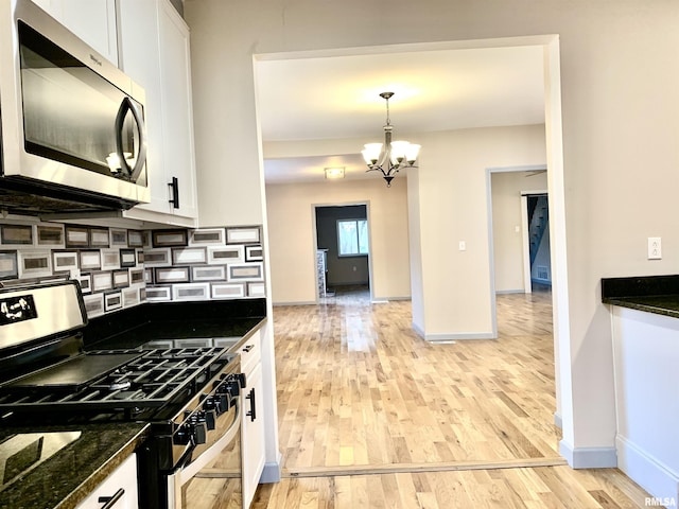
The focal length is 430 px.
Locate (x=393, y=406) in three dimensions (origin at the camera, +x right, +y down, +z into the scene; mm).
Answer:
(392, 1115, 3164)

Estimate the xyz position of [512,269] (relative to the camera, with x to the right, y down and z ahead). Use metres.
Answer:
(3.52, 0.31, 8.76)

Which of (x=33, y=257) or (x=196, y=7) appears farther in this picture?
(x=196, y=7)

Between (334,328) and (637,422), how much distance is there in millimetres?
4439

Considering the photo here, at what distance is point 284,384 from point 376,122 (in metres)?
2.83

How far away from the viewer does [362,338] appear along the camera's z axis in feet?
18.0

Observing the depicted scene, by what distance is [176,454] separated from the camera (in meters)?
1.00

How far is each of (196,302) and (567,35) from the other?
2.35 m

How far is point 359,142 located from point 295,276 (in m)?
3.91

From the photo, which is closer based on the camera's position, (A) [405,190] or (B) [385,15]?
(B) [385,15]

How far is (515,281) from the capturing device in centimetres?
877

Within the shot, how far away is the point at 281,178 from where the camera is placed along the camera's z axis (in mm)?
7781

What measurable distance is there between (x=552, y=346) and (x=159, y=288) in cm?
413

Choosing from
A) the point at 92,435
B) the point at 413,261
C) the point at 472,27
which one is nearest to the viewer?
the point at 92,435

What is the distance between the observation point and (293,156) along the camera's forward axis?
5.27m

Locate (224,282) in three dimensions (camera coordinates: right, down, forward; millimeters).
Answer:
(-612, 149, 2297)

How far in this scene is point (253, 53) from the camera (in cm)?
223

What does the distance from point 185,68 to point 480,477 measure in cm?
253

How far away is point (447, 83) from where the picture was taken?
11.6ft

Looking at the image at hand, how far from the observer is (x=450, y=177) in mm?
5059

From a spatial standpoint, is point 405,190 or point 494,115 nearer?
point 494,115

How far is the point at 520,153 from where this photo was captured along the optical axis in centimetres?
503

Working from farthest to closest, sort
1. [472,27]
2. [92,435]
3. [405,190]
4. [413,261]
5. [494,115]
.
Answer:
[405,190] → [413,261] → [494,115] → [472,27] → [92,435]
